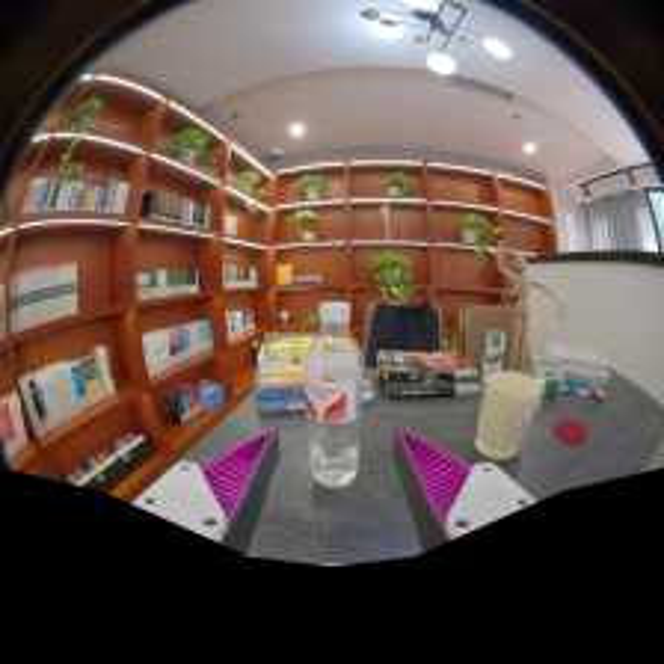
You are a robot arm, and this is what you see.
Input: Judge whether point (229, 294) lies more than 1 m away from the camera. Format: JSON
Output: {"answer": true}
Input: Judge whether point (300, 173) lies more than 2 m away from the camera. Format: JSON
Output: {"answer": true}
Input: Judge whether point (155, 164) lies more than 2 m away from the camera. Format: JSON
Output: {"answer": false}
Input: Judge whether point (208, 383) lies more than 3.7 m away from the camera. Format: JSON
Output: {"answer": false}
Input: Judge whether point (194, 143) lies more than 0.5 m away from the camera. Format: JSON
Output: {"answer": true}
